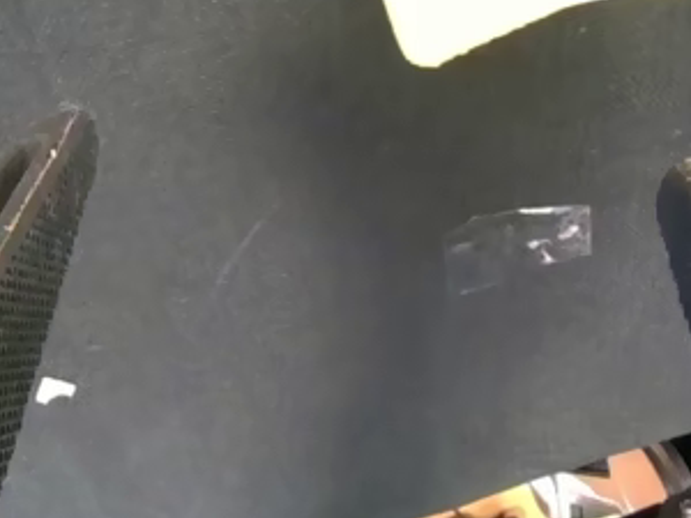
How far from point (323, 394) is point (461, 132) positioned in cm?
12.4

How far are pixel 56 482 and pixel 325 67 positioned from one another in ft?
0.68

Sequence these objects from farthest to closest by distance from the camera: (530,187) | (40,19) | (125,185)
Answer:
(530,187) → (125,185) → (40,19)

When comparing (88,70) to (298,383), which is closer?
(88,70)

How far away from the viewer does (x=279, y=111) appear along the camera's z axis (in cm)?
24.3

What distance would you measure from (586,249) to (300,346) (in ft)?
0.39

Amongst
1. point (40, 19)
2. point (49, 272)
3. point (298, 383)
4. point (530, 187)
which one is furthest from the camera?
point (298, 383)

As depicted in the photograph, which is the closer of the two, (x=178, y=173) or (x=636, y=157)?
(x=178, y=173)

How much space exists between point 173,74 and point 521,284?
0.16 meters

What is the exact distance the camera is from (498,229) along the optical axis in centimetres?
28.5

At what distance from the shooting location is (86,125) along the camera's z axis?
116mm

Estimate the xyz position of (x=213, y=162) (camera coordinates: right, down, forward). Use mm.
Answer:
(-45, -33, 248)

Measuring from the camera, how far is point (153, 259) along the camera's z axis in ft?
0.86

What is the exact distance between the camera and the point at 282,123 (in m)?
0.24

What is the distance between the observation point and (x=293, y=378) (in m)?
0.31

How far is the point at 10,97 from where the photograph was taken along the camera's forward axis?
223mm

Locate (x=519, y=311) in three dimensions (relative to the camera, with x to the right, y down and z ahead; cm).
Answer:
(7.0, 2.1, 30.9)

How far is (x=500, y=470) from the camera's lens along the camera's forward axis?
14.22 inches

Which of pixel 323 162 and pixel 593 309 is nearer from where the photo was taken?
pixel 323 162

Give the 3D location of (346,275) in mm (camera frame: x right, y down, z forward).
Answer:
(0, 6, 283)

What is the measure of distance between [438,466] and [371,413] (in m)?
0.05

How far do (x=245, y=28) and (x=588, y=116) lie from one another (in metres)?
0.12

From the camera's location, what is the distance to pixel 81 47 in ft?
0.72
